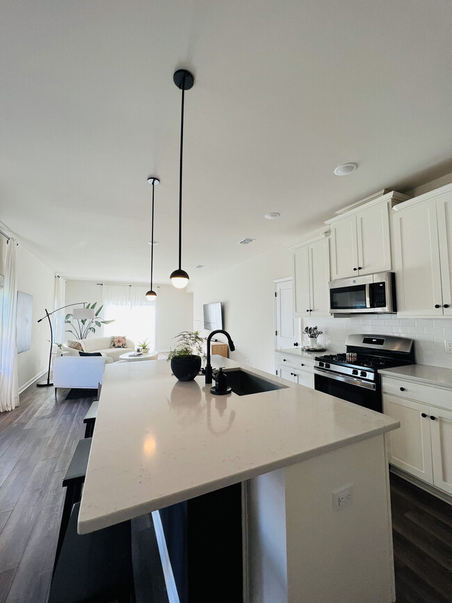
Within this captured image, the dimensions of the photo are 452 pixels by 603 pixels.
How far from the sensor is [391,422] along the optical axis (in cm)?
111

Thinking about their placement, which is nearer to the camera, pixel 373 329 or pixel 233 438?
pixel 233 438

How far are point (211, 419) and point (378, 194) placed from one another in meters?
2.70

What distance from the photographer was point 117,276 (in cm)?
789

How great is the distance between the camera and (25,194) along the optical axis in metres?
2.70

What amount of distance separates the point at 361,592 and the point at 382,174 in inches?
110

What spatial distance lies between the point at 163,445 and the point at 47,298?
722 cm

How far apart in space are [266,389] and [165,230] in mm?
2798

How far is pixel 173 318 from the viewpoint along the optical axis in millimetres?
9633

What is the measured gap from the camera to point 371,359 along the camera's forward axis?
269cm

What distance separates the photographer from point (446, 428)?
6.06ft

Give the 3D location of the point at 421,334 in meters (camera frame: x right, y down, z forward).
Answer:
(1.88, 0.32, 2.46)

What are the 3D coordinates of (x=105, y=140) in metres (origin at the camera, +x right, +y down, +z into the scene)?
(-0.88, -1.18, 1.89)

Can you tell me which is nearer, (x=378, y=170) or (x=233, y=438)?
(x=233, y=438)

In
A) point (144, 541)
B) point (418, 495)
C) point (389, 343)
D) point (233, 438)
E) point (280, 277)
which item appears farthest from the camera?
point (280, 277)

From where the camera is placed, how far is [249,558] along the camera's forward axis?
43.4 inches

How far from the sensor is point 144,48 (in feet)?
4.05

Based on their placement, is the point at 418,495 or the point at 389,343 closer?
the point at 418,495

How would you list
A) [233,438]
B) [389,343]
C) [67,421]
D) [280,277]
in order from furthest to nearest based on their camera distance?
[280,277] → [67,421] → [389,343] → [233,438]

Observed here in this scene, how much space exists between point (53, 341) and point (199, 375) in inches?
277

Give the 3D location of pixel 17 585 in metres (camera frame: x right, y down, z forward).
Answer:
(-1.10, 1.50, 1.36)

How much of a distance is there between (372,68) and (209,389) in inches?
78.1

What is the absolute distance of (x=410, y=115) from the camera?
1.64 meters
